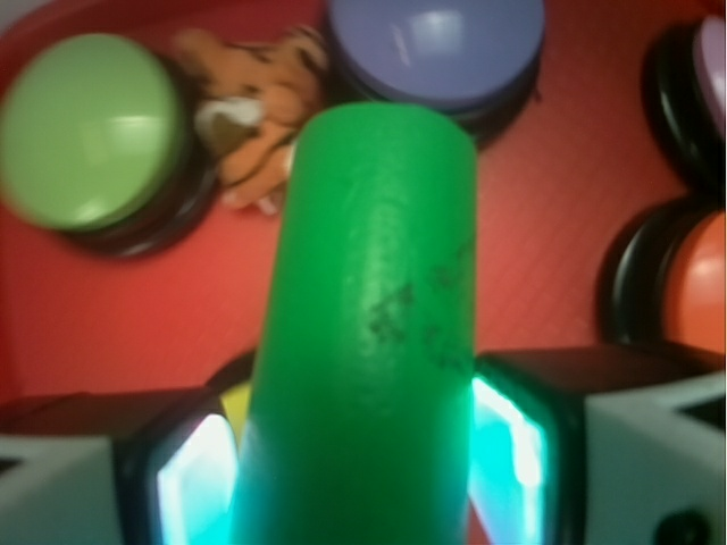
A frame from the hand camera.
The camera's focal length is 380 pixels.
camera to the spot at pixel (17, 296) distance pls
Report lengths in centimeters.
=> Depth: 15.8 centimeters.
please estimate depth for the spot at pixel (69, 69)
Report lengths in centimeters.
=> The spot at pixel (69, 69) sits about 12.6 centimeters away.
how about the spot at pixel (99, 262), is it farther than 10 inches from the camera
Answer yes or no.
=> no
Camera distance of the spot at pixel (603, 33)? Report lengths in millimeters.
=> Close to 151 millimeters.
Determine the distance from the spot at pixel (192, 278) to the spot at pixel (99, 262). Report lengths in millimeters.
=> roughly 43 millimeters
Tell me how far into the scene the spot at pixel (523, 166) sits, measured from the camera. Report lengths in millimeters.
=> About 151 millimeters from the camera.
